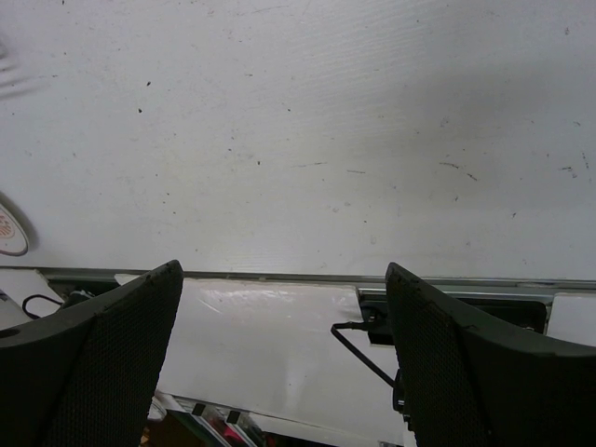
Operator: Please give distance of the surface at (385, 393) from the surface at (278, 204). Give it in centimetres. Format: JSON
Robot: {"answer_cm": 41.1}
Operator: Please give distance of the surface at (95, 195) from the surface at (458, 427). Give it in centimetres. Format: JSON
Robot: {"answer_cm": 50.5}
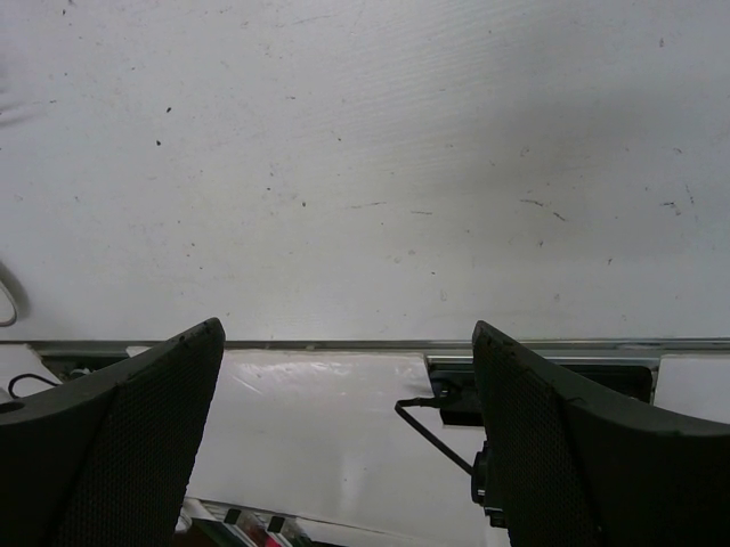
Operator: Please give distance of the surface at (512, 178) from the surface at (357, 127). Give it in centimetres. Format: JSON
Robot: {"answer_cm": 11.3}
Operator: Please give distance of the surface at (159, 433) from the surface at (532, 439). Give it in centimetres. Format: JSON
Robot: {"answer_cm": 8.4}
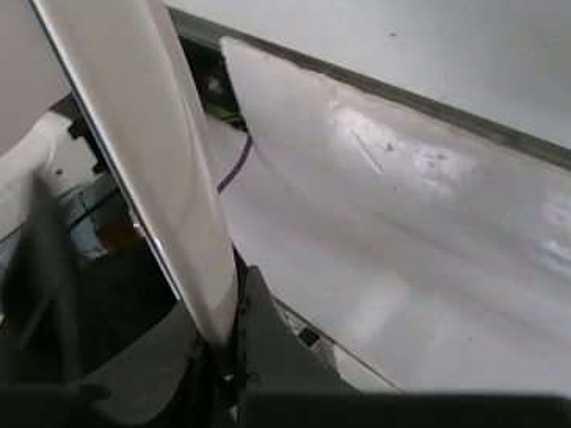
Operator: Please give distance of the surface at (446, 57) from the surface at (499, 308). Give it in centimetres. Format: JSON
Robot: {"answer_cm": 24.0}
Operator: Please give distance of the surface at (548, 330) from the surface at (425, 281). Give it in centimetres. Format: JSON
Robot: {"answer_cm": 12.4}
